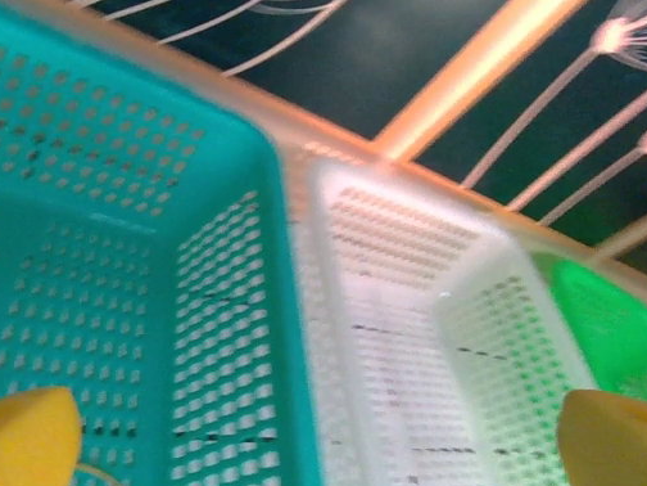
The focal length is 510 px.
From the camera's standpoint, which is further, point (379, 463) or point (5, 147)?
point (5, 147)

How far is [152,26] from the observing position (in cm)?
30.3

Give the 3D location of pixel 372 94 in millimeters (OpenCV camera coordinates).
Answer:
(36, -109, 371)

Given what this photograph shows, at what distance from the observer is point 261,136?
0.332 metres

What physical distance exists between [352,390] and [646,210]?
460 millimetres

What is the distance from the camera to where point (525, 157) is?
1.488ft

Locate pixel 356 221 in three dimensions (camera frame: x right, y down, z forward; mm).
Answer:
(27, -17, 418)

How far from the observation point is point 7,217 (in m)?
0.301

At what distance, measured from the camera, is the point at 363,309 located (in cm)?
46.0

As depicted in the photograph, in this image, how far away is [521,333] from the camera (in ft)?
1.501

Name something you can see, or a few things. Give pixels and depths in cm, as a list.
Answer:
- teal basket [44,241]: 30.7 cm

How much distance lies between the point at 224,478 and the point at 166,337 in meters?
0.107

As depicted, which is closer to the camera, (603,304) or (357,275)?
(357,275)

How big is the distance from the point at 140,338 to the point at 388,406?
0.673 feet

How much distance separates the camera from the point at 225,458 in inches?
9.74

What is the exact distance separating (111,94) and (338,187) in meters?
0.168

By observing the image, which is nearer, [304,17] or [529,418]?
[304,17]

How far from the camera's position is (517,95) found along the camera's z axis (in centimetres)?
39.4
